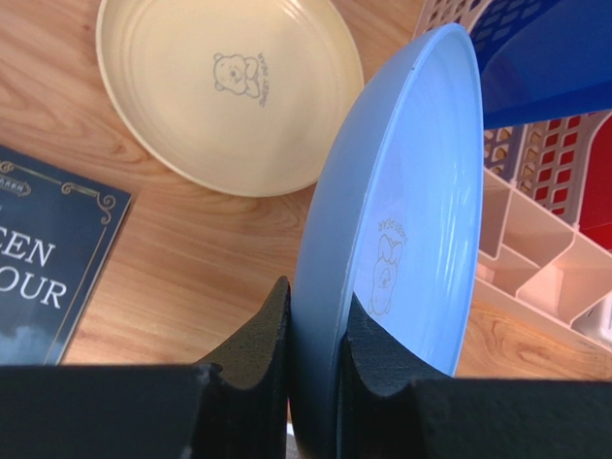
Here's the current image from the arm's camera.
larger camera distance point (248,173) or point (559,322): point (559,322)
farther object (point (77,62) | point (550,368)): point (550,368)
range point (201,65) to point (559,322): 394mm
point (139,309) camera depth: 281mm
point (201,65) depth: 322mm
